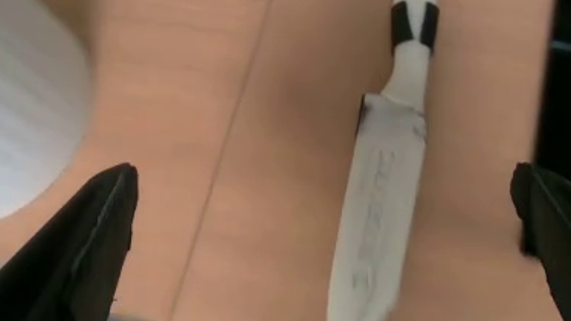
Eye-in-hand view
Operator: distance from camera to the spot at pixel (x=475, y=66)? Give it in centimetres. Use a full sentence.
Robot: The z-distance from the camera to the spot at pixel (x=475, y=66) is 34.2 cm.
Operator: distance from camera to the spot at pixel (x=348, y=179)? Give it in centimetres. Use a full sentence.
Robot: The z-distance from the camera to the spot at pixel (x=348, y=179) is 31.4 cm.
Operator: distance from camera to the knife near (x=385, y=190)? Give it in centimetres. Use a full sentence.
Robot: The z-distance from the camera to the knife near (x=385, y=190) is 30.4 cm.
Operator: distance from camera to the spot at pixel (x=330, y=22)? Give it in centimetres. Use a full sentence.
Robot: The z-distance from the camera to the spot at pixel (x=330, y=22) is 36.7 cm.
